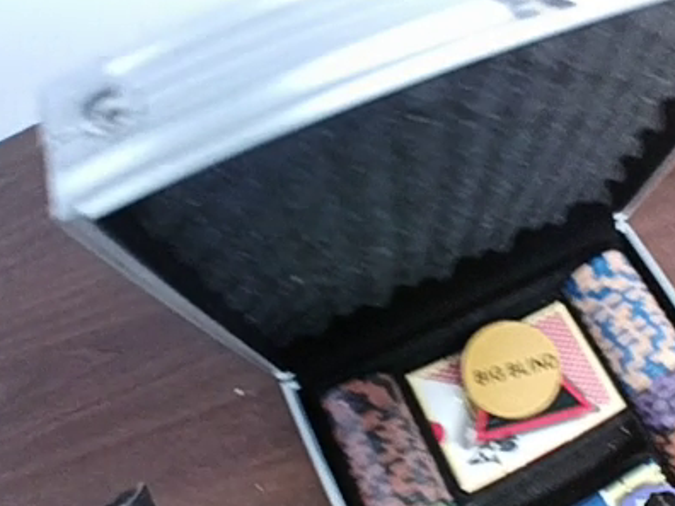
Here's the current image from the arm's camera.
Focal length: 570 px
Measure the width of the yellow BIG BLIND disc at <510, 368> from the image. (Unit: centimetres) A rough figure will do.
5
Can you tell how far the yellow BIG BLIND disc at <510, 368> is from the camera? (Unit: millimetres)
265
